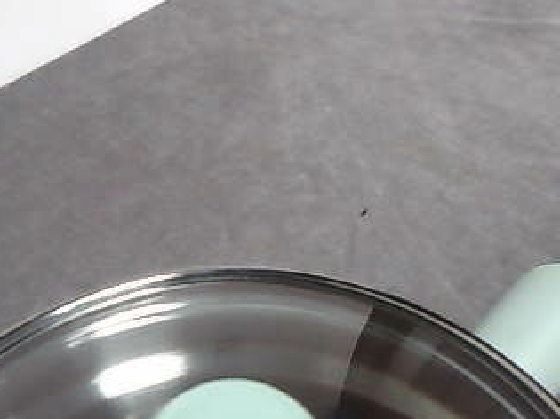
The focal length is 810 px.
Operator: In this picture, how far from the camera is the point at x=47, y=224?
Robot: 45.9 centimeters.
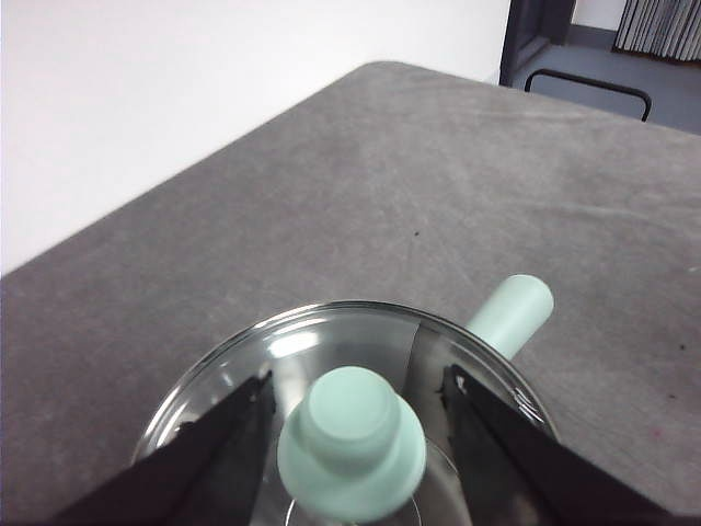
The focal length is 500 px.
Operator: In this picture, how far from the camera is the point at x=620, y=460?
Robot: 33.1 centimeters.
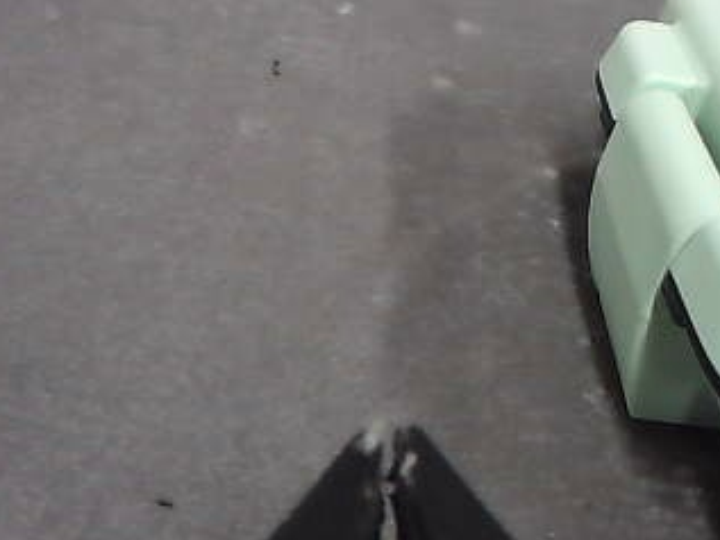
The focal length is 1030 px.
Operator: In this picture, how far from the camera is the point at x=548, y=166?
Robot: 42.0 centimeters.
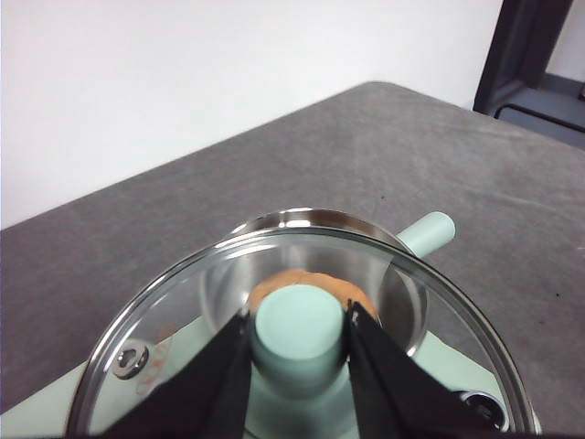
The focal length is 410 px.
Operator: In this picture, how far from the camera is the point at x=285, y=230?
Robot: 20.1 centimeters.
